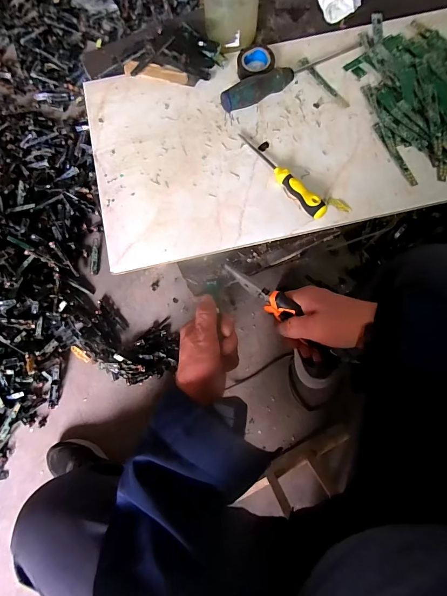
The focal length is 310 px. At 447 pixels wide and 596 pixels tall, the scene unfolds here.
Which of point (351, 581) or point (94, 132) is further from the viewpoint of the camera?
point (94, 132)

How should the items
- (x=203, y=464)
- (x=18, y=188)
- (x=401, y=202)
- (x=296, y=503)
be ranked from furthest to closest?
(x=18, y=188), (x=296, y=503), (x=401, y=202), (x=203, y=464)

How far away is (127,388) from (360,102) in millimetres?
739

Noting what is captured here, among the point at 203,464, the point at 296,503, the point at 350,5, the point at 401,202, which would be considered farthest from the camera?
the point at 296,503

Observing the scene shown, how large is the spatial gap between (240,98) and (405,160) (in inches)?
8.98

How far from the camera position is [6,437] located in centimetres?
73.3

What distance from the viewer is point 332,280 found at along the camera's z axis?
80.6cm

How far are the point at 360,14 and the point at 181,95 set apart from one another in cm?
29.4

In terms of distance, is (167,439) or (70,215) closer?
(167,439)

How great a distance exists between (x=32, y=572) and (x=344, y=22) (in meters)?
0.773

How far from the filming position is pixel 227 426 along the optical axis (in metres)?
0.282

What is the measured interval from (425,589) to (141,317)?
70.5cm

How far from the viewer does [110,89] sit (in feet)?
1.415

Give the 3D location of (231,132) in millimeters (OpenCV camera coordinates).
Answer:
(10, -222, 417)

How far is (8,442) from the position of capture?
73.4cm

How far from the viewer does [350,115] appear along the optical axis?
0.421 meters

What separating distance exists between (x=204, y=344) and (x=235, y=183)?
21.3 cm

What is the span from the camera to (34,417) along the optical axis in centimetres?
75.0

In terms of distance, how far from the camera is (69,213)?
0.819 metres

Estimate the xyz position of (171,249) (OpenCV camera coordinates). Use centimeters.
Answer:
(-6.4, -6.0, 38.5)

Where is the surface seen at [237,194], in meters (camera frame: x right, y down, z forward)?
(0.018, -0.132, 0.397)

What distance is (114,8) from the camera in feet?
3.177

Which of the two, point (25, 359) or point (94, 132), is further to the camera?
point (25, 359)
